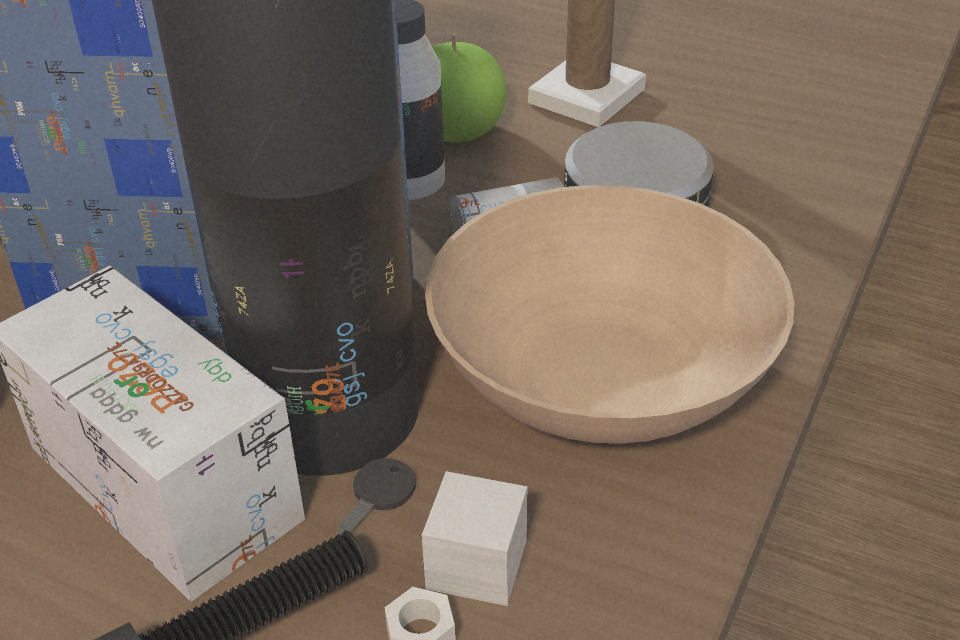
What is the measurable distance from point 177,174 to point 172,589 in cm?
19.0

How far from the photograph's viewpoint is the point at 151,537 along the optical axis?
1.651 ft

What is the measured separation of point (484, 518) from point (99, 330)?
185mm

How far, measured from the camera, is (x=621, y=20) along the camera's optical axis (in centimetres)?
90.1

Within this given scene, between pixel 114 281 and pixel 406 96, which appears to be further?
pixel 406 96

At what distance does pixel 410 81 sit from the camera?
2.228ft

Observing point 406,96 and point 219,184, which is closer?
point 219,184

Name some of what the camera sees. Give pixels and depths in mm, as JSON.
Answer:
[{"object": "bowl", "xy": [609, 311], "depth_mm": 639}, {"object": "bolt", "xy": [262, 595], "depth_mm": 483}]

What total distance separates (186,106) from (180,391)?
0.12 metres

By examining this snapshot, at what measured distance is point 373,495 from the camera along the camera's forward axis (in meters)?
0.55

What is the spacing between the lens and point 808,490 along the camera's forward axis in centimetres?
171.6

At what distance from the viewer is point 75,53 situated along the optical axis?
0.53 m

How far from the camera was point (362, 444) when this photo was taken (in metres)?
0.56

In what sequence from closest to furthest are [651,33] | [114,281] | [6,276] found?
[114,281] → [6,276] → [651,33]

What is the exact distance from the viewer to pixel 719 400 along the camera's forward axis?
51.7cm

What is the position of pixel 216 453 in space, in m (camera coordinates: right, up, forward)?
(-0.103, -0.052, 0.477)

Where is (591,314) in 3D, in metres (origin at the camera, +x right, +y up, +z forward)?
(0.058, 0.003, 0.638)

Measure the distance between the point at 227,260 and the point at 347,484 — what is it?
0.415ft
